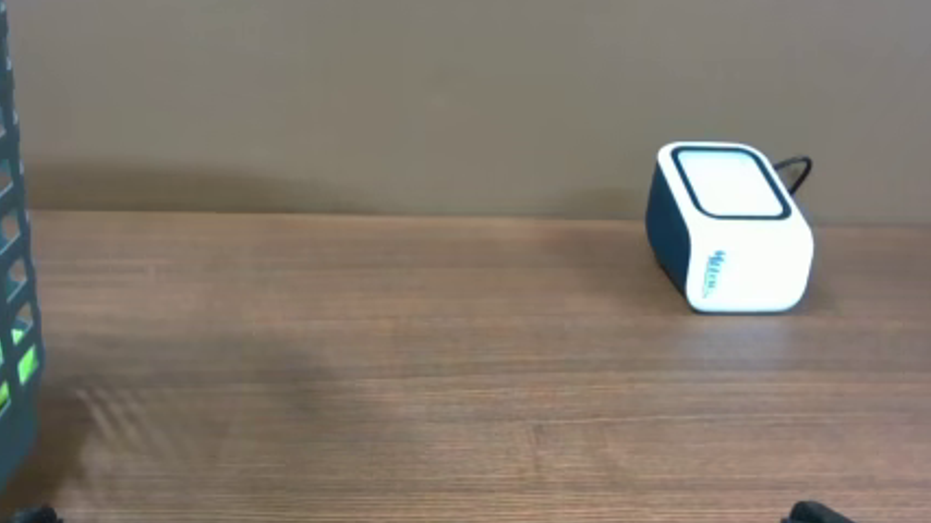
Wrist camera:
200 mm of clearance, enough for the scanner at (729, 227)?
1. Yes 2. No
1. Yes
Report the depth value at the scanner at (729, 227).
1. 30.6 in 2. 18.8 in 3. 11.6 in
2. 18.8 in
